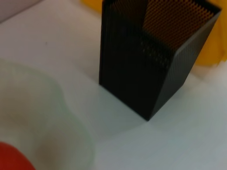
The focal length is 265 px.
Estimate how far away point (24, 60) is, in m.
0.316
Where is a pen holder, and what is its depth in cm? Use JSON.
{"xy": [148, 57], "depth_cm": 22.6}
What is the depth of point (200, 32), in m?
0.229
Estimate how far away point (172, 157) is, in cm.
27.8
